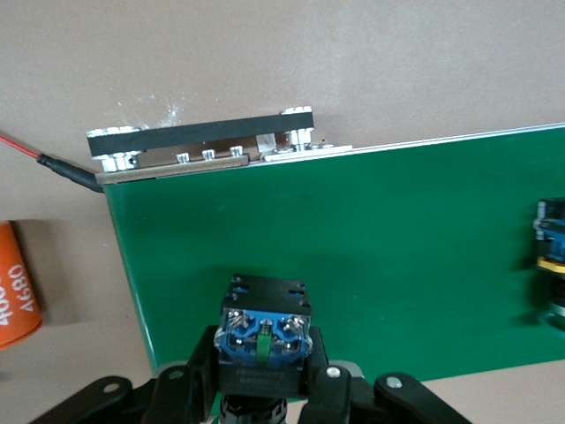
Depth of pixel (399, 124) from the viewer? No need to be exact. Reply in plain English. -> The distance from the camera to pixel (399, 124) comes out to 25cm.
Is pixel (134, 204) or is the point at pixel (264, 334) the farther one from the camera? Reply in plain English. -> Between pixel (134, 204) and the point at pixel (264, 334), the object deeper in the scene is pixel (134, 204).
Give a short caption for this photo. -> Robot gripper above a conveyor
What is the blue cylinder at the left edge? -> It's orange, not blue, with white lettering.
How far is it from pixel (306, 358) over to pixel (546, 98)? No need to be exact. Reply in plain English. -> Between pixel (306, 358) and pixel (546, 98), the distance is 26cm.
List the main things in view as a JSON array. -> ["green conveyor belt", "black drive belt on pulleys", "robot gripper", "orange cylinder", "red and black cable", "blue and black device at right edge"]
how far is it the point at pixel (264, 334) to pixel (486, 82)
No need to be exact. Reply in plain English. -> Taking depth into account, the point at pixel (264, 334) and pixel (486, 82) are 24cm apart.
